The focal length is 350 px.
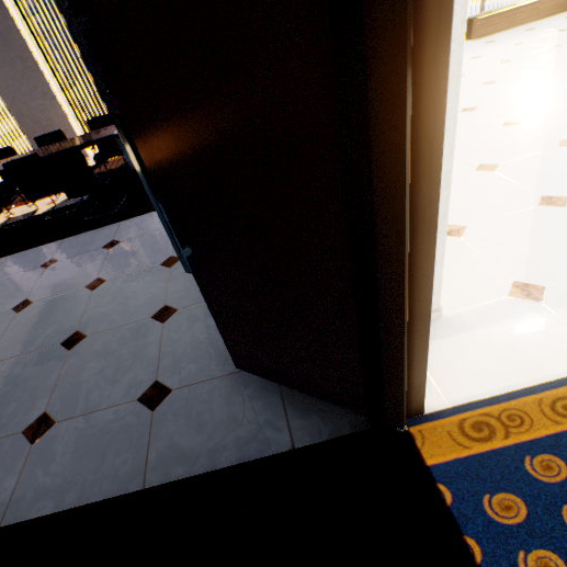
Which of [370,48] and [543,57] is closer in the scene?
[370,48]

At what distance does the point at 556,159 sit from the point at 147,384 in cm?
372

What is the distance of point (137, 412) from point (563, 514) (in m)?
1.96

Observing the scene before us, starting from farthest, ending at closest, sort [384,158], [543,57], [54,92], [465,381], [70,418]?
1. [54,92]
2. [543,57]
3. [70,418]
4. [465,381]
5. [384,158]

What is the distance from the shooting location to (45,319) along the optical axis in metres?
2.92

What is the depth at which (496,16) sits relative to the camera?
23.6 ft

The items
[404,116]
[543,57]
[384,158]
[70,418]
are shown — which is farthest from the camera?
[543,57]

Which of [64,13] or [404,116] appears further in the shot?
[64,13]

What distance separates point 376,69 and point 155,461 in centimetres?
187

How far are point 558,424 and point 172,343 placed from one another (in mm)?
2085

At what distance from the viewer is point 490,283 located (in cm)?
222

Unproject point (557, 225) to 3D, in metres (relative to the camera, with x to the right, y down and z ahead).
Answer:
(1.83, -0.39, 2.51)

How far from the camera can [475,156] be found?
3543mm

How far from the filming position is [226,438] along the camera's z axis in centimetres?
175

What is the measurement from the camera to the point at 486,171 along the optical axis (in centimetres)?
327

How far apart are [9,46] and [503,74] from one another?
832 cm

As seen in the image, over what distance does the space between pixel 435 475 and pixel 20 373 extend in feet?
9.02

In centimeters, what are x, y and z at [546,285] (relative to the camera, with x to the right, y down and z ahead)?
(149, 2, 212)

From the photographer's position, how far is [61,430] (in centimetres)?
198

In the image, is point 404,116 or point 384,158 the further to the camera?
point 384,158

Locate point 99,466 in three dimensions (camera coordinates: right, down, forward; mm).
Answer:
(-971, 965, 1759)

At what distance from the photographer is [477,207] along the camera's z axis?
287cm

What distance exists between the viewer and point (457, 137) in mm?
3967
